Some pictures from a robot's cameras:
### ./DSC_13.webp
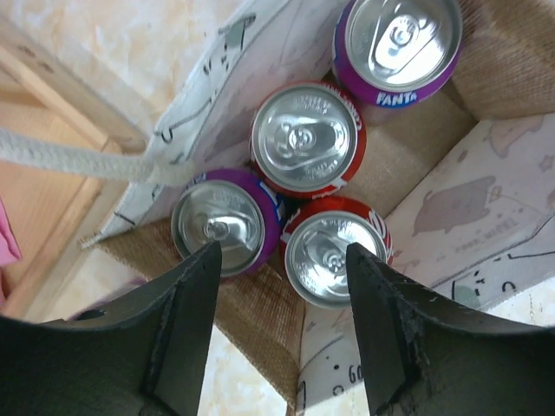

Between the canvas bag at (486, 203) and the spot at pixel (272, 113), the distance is 12.7 cm.
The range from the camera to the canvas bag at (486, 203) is 18.6 cm.
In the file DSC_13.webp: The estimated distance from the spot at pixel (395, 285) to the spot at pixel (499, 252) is 9.0 cm.
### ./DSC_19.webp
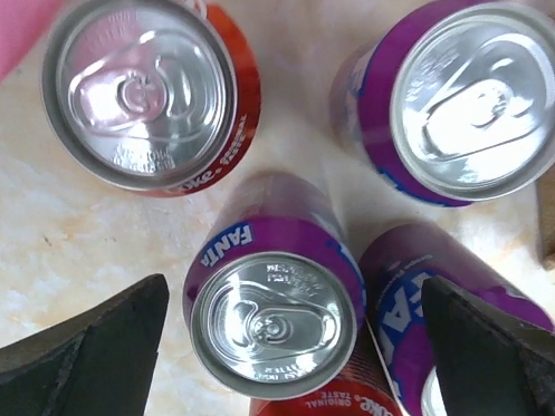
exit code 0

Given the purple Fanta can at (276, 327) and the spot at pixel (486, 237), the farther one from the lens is the spot at pixel (486, 237).
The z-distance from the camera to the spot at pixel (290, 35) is 22.6 cm.
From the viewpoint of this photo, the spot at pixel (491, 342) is 9.4 cm away.
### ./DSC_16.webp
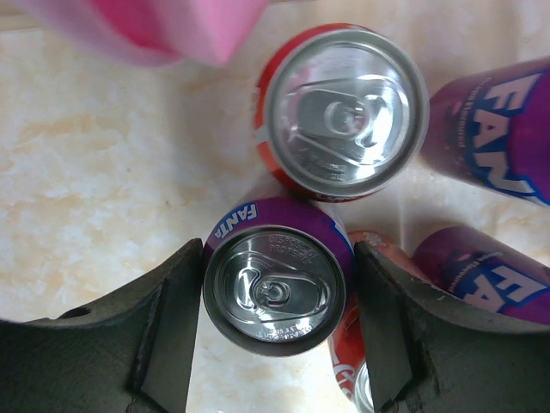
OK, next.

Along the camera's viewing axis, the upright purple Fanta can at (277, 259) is 12.1 cm out.
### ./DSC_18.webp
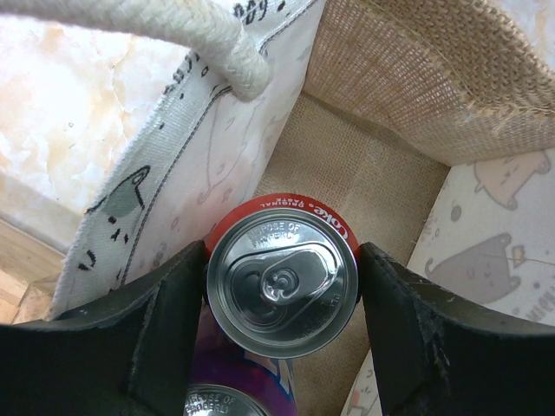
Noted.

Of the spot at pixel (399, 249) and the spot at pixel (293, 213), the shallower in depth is the spot at pixel (293, 213).
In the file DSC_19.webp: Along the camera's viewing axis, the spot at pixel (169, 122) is 12.5 cm out.
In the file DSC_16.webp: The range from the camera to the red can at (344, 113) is 11.2 cm.
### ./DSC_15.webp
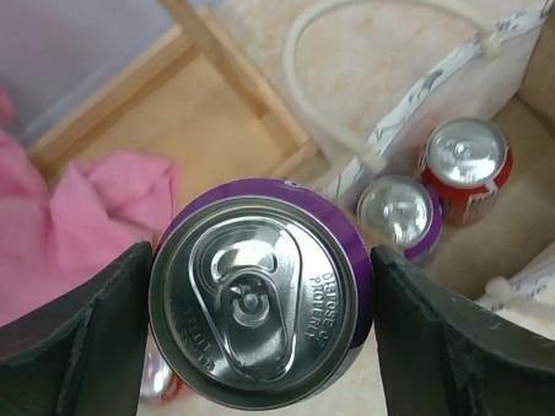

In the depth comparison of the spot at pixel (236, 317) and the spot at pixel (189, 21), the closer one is the spot at pixel (236, 317).
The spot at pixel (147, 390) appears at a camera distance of 37.4 cm.
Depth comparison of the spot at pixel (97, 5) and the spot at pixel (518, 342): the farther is the spot at pixel (97, 5).
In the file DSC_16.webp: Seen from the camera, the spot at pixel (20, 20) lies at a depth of 20.4 cm.
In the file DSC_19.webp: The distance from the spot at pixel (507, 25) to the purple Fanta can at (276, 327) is 10.9 cm.
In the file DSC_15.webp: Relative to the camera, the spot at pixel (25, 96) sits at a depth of 58.3 cm.
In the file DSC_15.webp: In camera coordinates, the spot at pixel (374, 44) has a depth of 51.5 cm.
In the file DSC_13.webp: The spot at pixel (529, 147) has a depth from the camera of 17.6 cm.
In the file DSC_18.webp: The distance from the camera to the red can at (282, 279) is 12.1 cm.
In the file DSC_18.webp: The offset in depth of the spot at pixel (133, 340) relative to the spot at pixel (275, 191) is -15.6 cm.
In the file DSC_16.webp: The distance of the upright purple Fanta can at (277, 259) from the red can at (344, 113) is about 5.6 cm.
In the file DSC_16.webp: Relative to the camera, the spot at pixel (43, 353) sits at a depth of 4.9 cm.
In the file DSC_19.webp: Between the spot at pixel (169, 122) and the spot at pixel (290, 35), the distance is 12.5 cm.
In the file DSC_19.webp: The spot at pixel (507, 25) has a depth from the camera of 11.9 cm.
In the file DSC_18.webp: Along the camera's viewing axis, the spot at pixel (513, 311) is 13.7 cm out.
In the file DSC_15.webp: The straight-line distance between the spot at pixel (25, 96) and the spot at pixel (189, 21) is 33.3 cm.
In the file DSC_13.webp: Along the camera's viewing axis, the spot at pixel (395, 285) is 9.6 cm out.
